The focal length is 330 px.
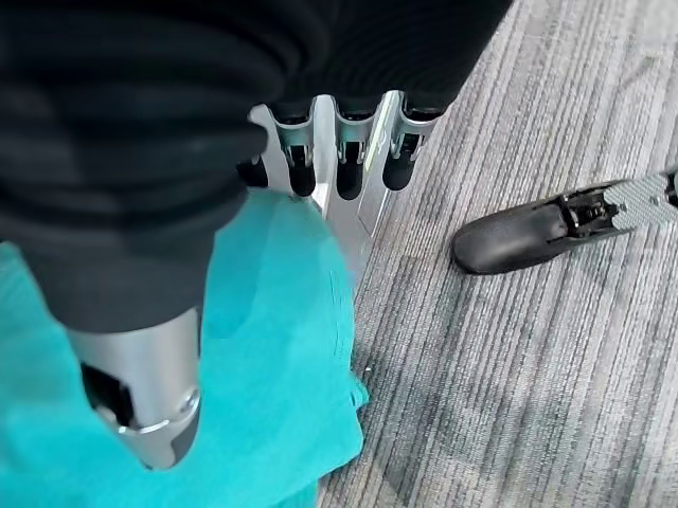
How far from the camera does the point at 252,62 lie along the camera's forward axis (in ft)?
0.173

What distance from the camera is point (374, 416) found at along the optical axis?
1.273ft

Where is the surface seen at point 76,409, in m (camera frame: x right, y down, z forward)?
(-0.064, 0.037, 0.088)

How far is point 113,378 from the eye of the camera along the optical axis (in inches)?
2.51

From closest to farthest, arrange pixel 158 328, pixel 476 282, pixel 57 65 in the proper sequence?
pixel 57 65, pixel 158 328, pixel 476 282

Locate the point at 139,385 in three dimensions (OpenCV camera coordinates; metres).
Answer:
(-0.036, 0.023, 0.067)

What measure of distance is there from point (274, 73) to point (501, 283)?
393 millimetres

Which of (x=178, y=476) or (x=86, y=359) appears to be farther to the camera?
(x=178, y=476)

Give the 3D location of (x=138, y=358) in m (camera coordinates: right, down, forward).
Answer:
(-0.035, 0.017, 0.063)

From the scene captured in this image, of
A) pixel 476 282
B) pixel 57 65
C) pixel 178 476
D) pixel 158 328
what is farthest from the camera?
pixel 476 282

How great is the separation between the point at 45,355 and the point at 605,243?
18.24 inches

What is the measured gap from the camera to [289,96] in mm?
76

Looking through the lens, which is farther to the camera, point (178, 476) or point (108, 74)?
point (178, 476)

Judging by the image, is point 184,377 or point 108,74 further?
point 184,377

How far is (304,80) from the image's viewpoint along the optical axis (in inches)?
2.77

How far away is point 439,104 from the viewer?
0.096m

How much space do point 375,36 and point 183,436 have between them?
0.099 m

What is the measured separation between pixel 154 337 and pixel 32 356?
0.047 meters

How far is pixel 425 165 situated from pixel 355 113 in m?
0.334

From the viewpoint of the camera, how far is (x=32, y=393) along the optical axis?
0.271 feet

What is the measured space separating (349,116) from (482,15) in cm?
7.4

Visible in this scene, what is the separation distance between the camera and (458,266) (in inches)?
16.12

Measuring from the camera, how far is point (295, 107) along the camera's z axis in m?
0.111
